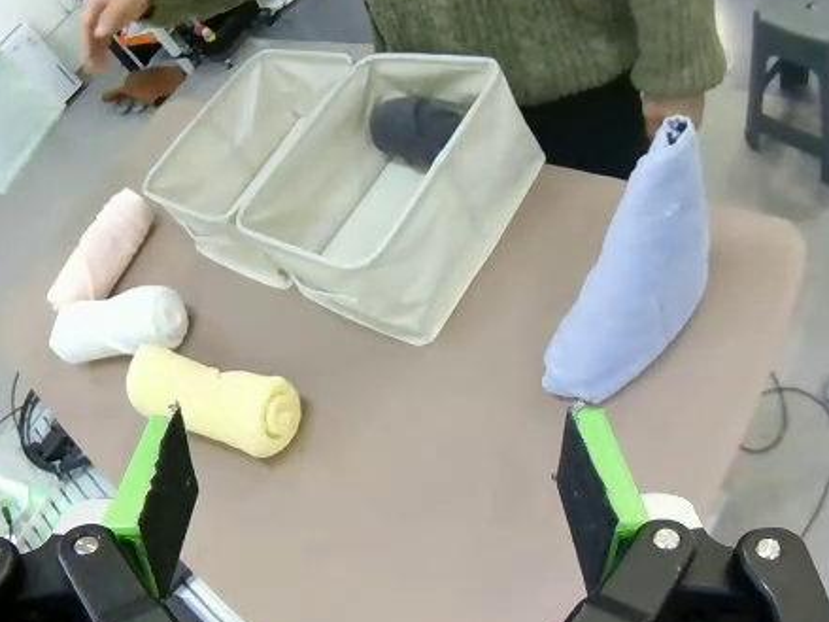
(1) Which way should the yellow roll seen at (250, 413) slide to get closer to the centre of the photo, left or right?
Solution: right
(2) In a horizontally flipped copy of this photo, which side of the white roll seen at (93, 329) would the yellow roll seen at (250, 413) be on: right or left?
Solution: left
